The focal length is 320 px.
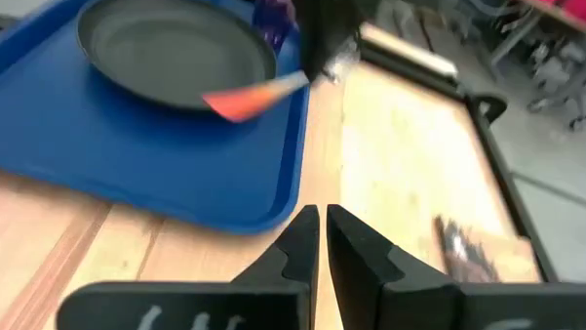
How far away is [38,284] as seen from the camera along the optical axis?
0.229m

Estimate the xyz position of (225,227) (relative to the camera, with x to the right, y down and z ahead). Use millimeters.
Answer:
(-62, 58, 289)

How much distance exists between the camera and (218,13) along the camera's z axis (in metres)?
0.477

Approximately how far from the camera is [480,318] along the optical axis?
0.035m

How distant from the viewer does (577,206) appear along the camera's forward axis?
228.7 centimetres

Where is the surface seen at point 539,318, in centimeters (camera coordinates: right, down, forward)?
(2.8, 1.7, 3.5)

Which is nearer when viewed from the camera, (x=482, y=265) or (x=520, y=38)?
(x=482, y=265)

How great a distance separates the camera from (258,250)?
310 mm

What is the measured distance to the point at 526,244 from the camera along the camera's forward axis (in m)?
0.450

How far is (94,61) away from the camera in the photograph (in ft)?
1.091

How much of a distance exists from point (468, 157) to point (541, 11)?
129.39 inches

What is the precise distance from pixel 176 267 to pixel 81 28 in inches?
11.50

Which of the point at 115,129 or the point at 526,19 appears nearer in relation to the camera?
the point at 115,129

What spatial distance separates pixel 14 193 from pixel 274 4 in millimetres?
410

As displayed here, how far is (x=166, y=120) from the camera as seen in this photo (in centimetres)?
36.1

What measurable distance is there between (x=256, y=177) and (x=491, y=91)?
3.330m

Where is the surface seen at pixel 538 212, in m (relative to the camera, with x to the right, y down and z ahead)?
(1.617, 0.312, 2.068)

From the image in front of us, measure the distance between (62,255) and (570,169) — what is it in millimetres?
3419

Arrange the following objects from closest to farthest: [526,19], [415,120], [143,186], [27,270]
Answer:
[27,270]
[143,186]
[415,120]
[526,19]

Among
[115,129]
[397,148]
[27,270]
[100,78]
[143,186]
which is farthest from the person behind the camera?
[397,148]

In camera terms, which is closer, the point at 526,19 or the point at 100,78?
the point at 100,78

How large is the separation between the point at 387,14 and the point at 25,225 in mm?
3565

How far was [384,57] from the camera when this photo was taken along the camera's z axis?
64.6cm
